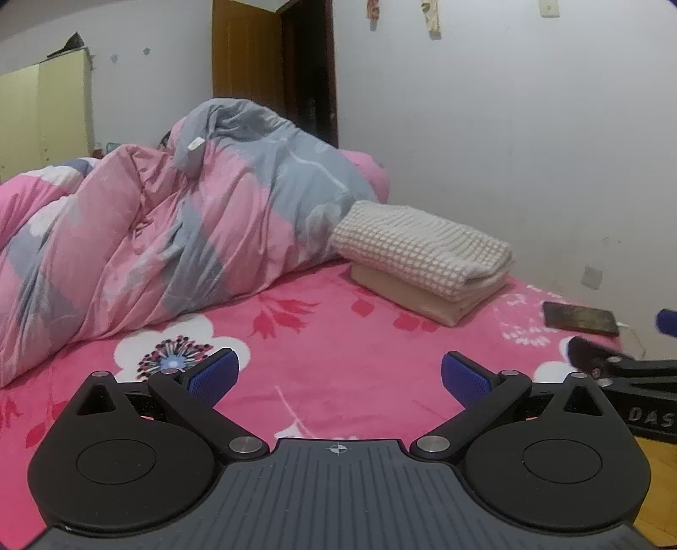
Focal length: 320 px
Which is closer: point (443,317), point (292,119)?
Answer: point (443,317)
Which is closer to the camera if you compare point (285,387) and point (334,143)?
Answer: point (285,387)
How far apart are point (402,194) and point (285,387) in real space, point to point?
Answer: approx. 152.1 cm
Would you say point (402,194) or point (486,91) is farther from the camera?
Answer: point (402,194)
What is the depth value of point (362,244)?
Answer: approx. 57.1 cm
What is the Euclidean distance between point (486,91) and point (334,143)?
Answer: approx. 118.5 cm
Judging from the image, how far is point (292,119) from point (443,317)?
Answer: approx. 258.1 cm
